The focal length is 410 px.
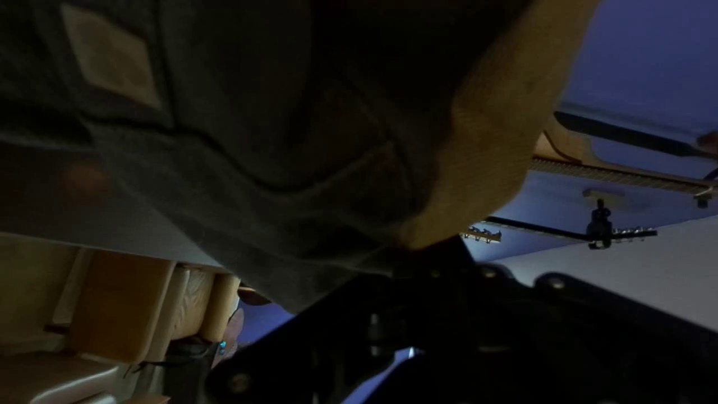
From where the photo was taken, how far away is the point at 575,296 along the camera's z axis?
0.368 ft

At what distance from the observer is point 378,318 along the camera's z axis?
11.7 cm

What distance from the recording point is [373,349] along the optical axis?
124mm
